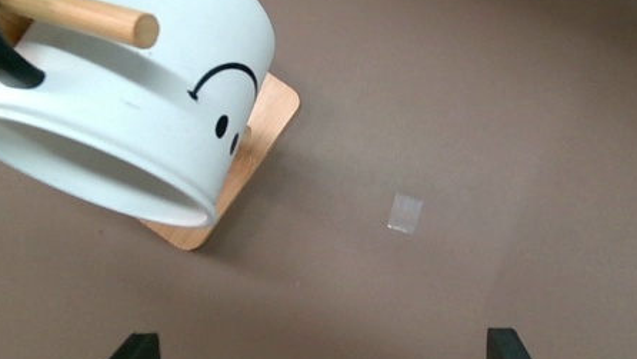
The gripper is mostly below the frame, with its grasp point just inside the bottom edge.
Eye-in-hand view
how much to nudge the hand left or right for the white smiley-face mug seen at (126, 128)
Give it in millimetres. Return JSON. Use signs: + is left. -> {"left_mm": 64}
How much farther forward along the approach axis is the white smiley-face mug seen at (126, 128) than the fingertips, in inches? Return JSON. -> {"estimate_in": 0.6}
